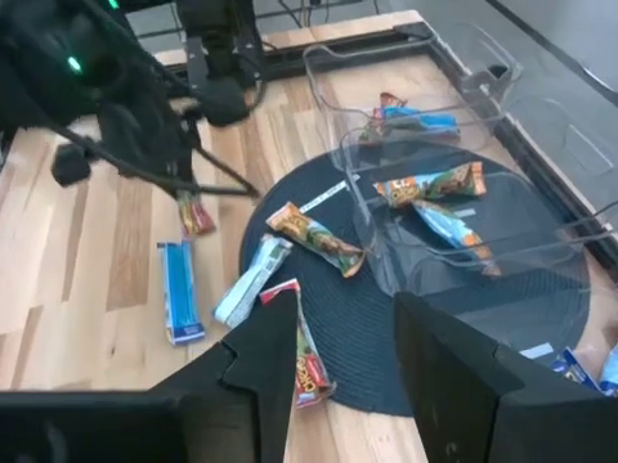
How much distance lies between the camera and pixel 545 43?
245.6 centimetres

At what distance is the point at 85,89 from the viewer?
0.279m

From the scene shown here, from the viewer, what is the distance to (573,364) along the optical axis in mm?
360

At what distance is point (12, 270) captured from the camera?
501 millimetres

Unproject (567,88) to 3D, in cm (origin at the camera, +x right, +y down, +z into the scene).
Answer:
(132.9, -73.9, 215.1)

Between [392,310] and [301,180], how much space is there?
0.730 ft

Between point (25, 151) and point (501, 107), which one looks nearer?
point (501, 107)

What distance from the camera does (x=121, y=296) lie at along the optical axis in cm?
46.8

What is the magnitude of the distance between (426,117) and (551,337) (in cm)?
33.3

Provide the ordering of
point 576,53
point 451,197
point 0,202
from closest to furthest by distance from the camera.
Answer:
point 451,197 → point 0,202 → point 576,53

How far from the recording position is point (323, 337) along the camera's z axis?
418 mm

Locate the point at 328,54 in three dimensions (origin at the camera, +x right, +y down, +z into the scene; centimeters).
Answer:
(3.5, -31.6, 74.8)

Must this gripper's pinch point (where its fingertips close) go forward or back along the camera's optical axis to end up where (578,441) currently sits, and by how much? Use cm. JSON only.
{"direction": "back", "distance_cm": 6.6}

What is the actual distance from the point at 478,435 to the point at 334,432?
1.088ft

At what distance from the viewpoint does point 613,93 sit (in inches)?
82.34

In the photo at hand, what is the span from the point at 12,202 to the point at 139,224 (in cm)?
20.5

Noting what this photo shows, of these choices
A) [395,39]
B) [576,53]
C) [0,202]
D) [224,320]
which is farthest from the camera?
[576,53]

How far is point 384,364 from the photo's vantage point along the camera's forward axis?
1.300ft

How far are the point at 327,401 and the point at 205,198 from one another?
0.310 m

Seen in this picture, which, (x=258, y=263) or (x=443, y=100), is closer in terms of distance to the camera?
(x=258, y=263)

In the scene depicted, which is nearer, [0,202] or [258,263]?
[258,263]

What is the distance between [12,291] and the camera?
48.2 cm

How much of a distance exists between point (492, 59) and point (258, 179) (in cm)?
42.1

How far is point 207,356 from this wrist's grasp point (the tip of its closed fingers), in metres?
0.048

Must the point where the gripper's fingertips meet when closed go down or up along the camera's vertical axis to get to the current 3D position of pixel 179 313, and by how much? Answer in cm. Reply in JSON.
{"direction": "down", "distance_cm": 6.5}

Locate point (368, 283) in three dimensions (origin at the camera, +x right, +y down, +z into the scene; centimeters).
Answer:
(6.5, 5.7, 45.5)

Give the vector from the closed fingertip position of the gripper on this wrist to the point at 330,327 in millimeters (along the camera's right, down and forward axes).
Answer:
(12, 78, 315)
